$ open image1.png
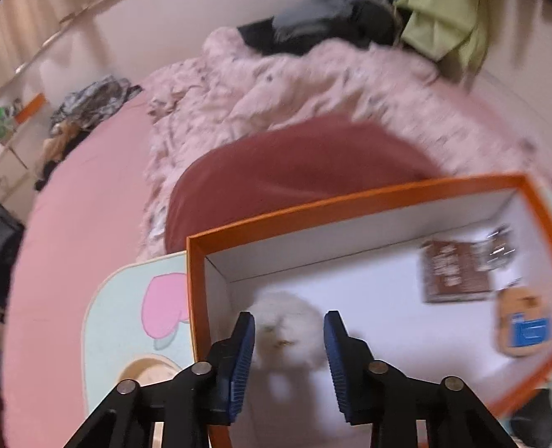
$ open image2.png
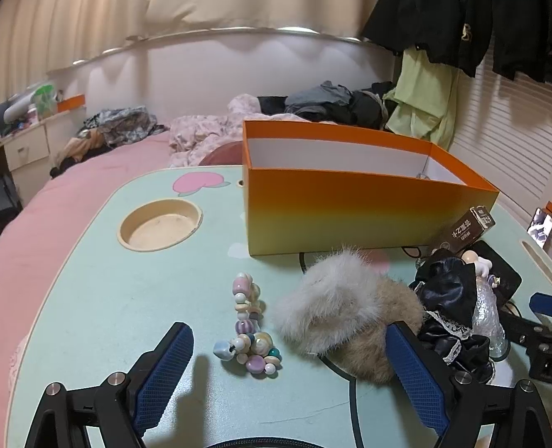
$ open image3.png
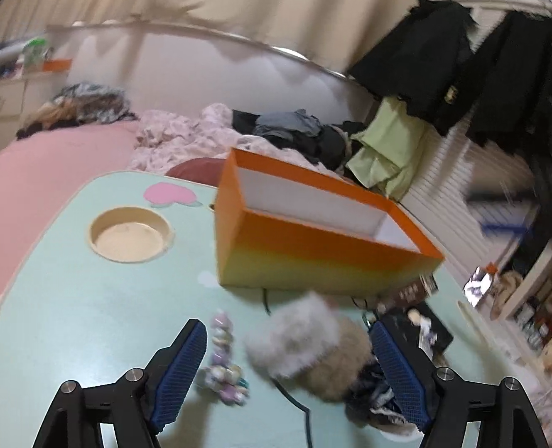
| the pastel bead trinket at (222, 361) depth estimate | 5 inches. |
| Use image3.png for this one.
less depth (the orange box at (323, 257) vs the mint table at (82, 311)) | The mint table. |
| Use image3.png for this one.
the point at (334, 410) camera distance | 5 inches. |
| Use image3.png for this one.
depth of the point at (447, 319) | 10 inches. |
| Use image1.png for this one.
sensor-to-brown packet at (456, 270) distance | 5 inches. |
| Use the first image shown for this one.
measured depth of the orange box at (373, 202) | 5 inches. |
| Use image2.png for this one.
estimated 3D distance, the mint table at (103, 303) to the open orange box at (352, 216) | 7 inches. |
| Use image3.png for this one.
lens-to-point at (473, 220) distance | 30 inches. |
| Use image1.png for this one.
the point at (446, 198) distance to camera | 5 inches. |
